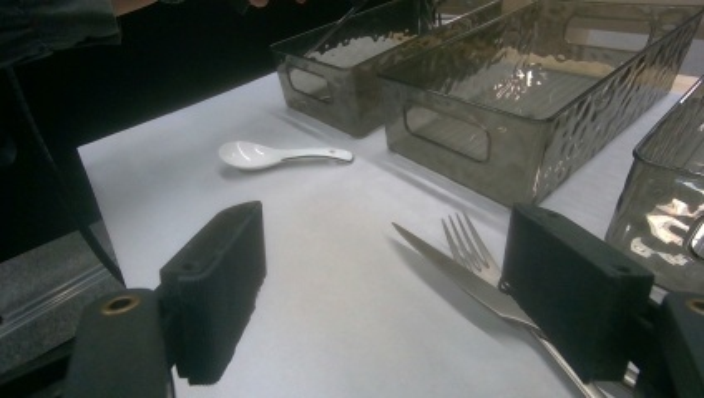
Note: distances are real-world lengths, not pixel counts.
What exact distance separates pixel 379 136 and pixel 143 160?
275 mm

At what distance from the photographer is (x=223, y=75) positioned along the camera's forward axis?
1.071 m

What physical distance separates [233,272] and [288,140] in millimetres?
341

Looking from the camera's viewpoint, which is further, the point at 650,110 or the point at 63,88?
the point at 63,88

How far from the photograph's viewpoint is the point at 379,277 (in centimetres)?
23.8

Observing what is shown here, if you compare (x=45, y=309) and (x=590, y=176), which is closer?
(x=590, y=176)

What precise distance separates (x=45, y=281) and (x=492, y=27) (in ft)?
5.154

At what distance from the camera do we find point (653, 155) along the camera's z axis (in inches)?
8.10

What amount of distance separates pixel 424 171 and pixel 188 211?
216 millimetres

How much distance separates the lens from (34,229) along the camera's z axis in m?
1.152

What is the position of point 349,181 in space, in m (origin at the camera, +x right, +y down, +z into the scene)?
(-0.002, -0.016, 0.325)

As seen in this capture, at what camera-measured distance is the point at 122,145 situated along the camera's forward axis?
0.459m

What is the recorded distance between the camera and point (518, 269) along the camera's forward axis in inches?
3.78

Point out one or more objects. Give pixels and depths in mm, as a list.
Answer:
- white spoon (274, 155): 366 mm
- knife (465, 277): 215 mm
- fork (467, 237): 252 mm

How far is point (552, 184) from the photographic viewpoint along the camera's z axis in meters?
0.264

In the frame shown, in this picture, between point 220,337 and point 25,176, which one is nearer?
point 220,337

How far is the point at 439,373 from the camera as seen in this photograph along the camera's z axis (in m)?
0.185

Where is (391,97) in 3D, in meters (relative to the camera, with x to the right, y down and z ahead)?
(0.034, -0.087, 0.309)
